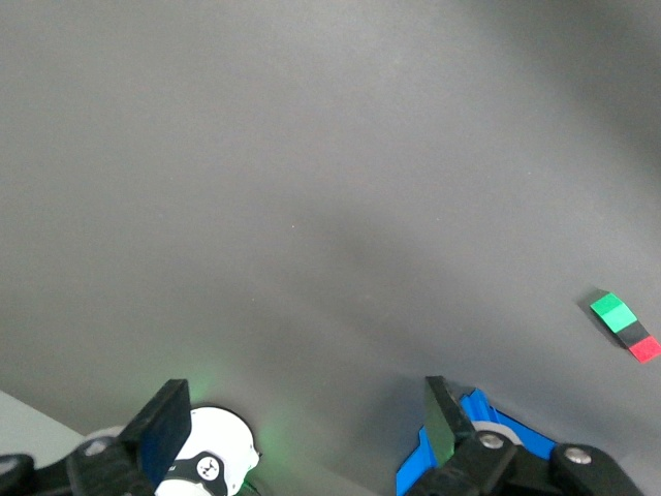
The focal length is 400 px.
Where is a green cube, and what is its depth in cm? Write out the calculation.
Location: (609, 307)
Edges: (601, 298), (626, 326)
Size in the image = sqrt((626 - 601)^2 + (326 - 298)^2) = 38 px
Actual size: about 5.7 cm
Distance from the camera = focal length * actual size / size in the image = 400 * 5.7 / 38 = 60.0 cm
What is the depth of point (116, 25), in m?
0.530
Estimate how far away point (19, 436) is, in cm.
75.0
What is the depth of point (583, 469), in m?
0.091
